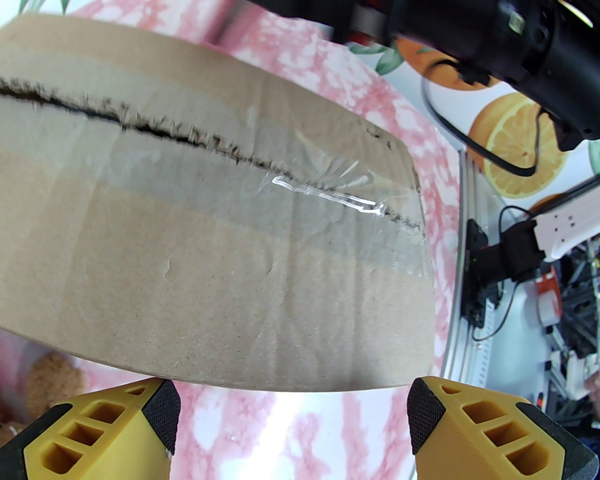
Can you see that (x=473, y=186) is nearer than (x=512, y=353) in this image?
No

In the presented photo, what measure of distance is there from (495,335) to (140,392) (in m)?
0.573

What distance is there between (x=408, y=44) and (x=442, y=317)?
506 millimetres

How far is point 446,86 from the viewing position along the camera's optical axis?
53.2cm

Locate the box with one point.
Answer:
[211,235]

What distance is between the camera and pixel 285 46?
1.383 feet

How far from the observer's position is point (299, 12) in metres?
0.093

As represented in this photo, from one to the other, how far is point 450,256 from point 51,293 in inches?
19.27

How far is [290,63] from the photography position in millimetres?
408

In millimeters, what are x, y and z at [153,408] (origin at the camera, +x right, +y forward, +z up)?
(-39, 73, -47)

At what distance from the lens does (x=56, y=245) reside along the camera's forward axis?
0.071m

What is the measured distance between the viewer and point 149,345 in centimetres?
7.7

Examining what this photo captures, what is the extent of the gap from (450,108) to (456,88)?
5.2cm

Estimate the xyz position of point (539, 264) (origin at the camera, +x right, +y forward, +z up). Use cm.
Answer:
(34.8, 33.5, -3.2)

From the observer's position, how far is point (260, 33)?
1.334 feet

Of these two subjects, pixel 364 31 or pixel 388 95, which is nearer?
pixel 364 31

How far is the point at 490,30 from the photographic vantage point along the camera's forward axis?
0.073 meters
